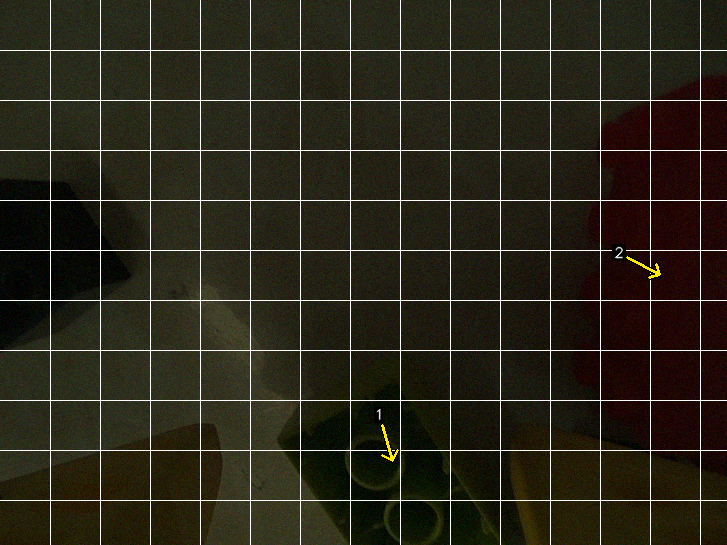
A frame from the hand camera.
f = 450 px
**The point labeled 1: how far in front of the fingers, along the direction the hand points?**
0.6 centimeters

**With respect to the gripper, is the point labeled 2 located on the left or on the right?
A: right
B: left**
A

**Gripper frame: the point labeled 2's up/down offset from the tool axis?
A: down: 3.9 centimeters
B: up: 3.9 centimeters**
B

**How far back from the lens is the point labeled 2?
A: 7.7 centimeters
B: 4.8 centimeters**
A

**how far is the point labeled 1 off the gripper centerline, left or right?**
right: 0.6 centimeters

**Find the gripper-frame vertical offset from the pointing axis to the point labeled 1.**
down: 1.1 centimeters

